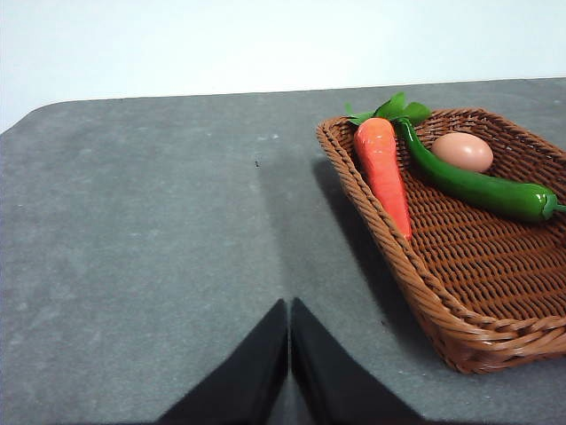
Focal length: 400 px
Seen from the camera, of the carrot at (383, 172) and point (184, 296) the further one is the carrot at (383, 172).
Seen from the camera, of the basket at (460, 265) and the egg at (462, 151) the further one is the egg.
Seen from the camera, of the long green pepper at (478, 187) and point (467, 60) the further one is point (467, 60).
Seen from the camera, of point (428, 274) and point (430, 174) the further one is point (430, 174).
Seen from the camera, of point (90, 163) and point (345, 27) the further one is point (345, 27).
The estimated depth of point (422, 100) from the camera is 67.1 centimetres.
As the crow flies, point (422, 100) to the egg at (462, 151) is 30.8 centimetres.
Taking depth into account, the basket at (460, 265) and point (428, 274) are 10.3 centimetres apart.
